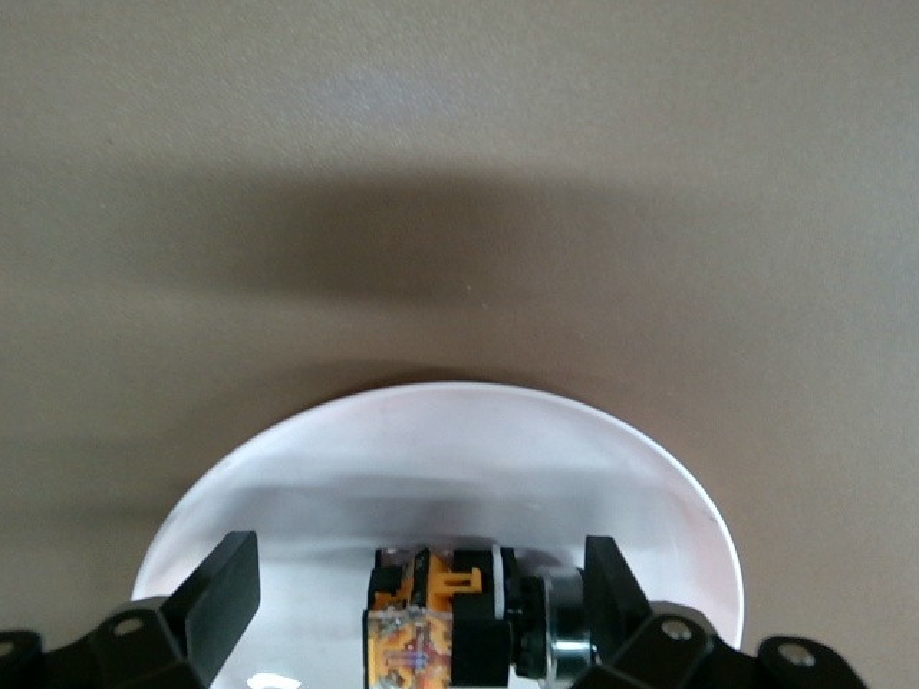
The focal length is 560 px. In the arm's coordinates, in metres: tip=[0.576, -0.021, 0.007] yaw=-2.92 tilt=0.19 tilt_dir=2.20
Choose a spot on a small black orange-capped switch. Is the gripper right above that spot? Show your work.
Small black orange-capped switch: pixel (460, 632)
Where the gripper would land: (425, 527)
Error right in the image ≈ 0.008 m
Error up in the image ≈ -0.014 m
Image right, in the arm's axes = (cos(yaw), sin(yaw)) = (cos(-2.92), sin(-2.92)) = (-0.976, -0.220)
Image up, in the arm's axes = (-sin(yaw), cos(yaw)) = (0.220, -0.976)
Move = error right · image right + error up · image up = 0.008 · (-0.976, -0.220) + (-0.014) · (0.220, -0.976) = (-0.011, 0.012) m
Goal = tip + move = (0.576, -0.021) + (-0.011, 0.012) = (0.565, -0.009) m
Distance to move = √((-0.011)² + 0.012²) = 0.016 m
Lined up (within 0.02 m)? 0.016 < 0.02, so yes
